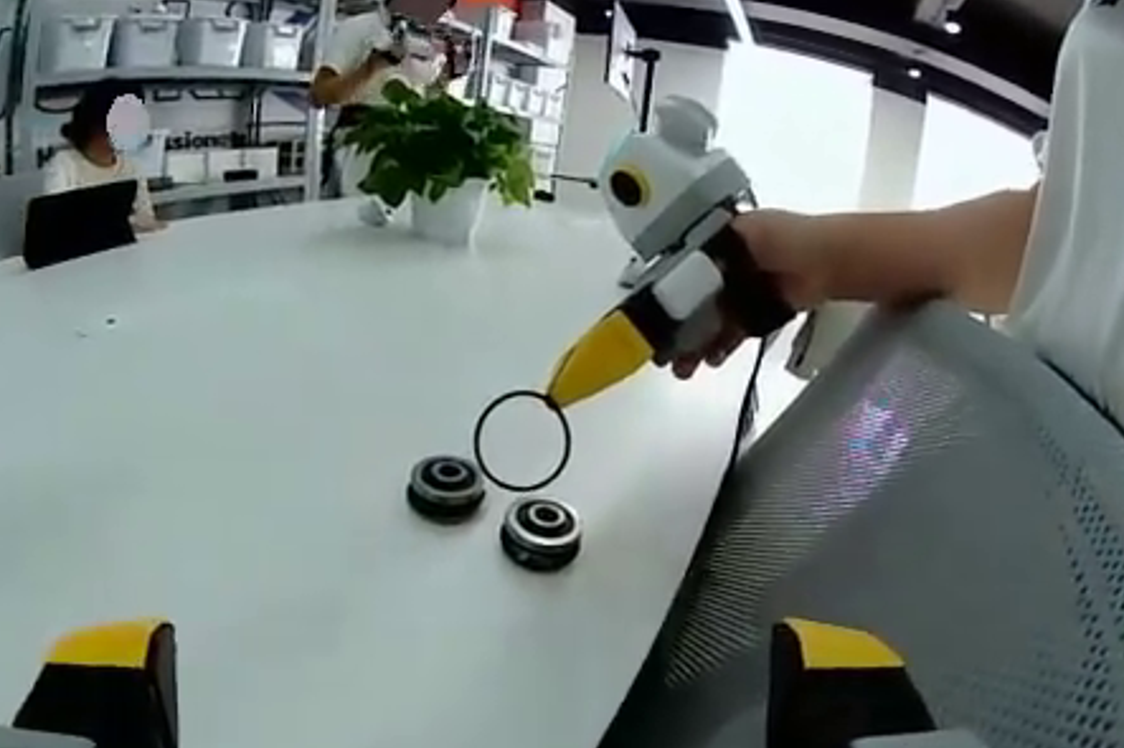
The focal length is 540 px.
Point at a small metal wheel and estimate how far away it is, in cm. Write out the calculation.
Pixel: (442, 490)
Endpoints: (407, 490), (483, 490)
Size in pixels = 483 - 407 = 76 px
Real size ≈ 4.2 cm
Distance = focal length × real size / size in pixels = 540 × 4.2 / 76 = 29.8 cm
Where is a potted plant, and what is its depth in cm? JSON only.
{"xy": [437, 148], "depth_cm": 88.0}
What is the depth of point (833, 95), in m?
4.302
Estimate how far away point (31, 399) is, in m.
0.323
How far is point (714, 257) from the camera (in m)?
0.244
